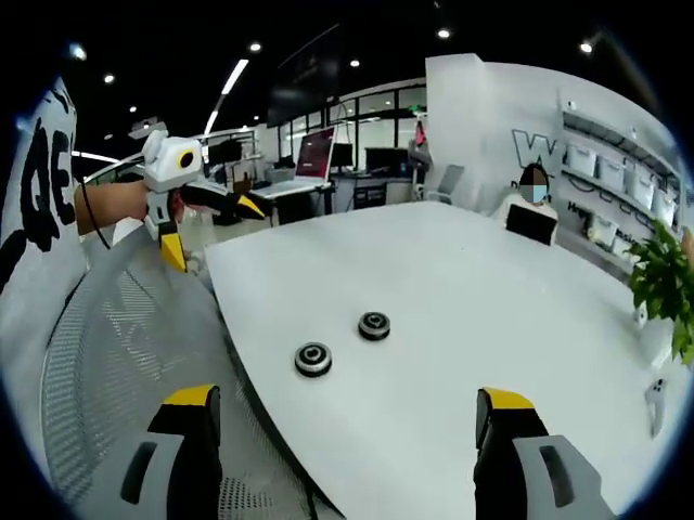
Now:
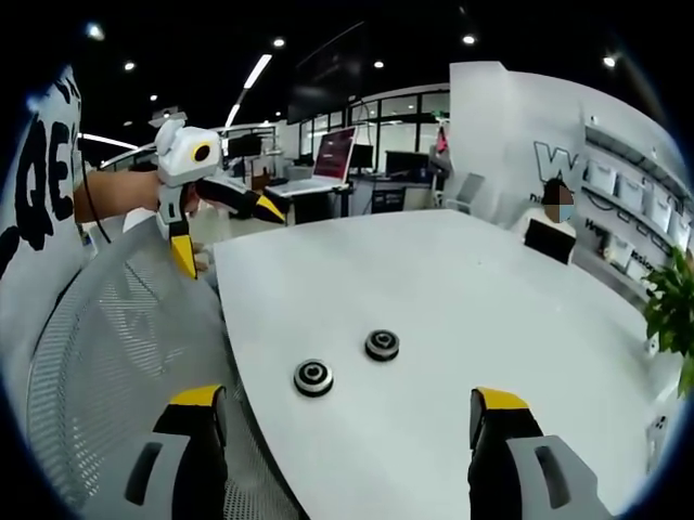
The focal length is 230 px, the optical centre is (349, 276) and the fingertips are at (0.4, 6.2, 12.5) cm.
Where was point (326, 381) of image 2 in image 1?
[325, 362]
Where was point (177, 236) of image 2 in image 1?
[167, 235]
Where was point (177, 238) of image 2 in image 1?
[167, 237]
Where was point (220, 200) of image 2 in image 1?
[204, 204]
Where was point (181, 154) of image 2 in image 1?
[168, 161]
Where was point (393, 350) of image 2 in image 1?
[384, 329]
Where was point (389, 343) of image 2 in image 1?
[381, 324]
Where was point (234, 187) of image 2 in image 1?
[216, 191]
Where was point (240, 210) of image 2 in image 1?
[222, 211]
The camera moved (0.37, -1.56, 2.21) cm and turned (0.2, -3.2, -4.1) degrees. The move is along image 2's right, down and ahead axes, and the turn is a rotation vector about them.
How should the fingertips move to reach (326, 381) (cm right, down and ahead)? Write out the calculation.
In image 1: (325, 362)
Lens distortion: too large to triangulate
Depth ≈ 22.0 cm
Right of the camera ≈ -2.4 cm
Down from the camera ≈ 11.0 cm
From the fingertips = (right, down, depth) - fingertips = (-2.4, 11.0, 22.0) - (0.4, 6.2, 12.5) = (-2.8, 4.8, 9.5) cm
Between the fingers? no
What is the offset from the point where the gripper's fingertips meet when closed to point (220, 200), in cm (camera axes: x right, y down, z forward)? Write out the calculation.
In image 1: (204, 204)
Lens distortion: too large to triangulate
Depth ≈ 25.4 cm
Right of the camera ≈ -16.7 cm
Down from the camera ≈ -9.8 cm
From the fingertips = (right, down, depth) - fingertips = (-16.7, -9.8, 25.4) - (0.4, 6.2, 12.5) = (-17.1, -16.0, 12.9) cm
Between the fingers? no
